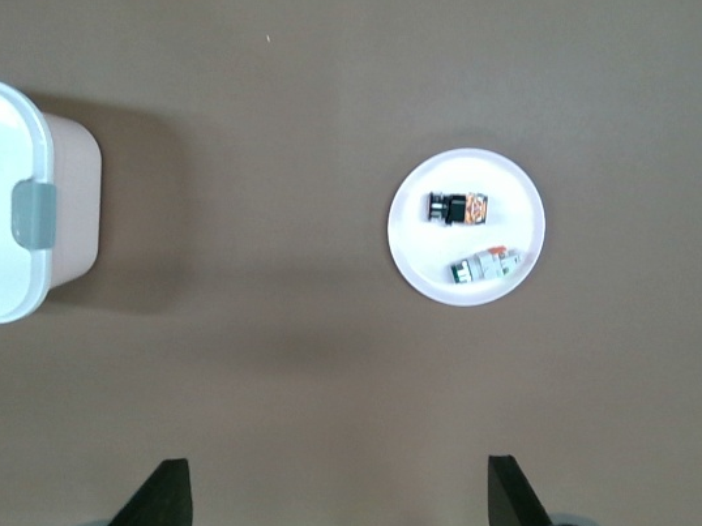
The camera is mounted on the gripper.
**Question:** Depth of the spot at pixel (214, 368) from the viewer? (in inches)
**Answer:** The camera is 26.4 in from the spot at pixel (214, 368).

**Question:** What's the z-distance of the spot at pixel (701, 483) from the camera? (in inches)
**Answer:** The spot at pixel (701, 483) sits about 24.8 in away.

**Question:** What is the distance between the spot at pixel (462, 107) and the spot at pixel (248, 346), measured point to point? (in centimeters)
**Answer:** Approximately 39.8 cm.

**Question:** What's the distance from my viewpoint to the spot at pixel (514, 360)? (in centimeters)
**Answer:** I'd say 62.9 cm.

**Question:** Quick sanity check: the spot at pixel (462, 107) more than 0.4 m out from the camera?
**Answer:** Yes.

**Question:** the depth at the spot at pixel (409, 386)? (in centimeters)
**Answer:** Its depth is about 64.8 cm.

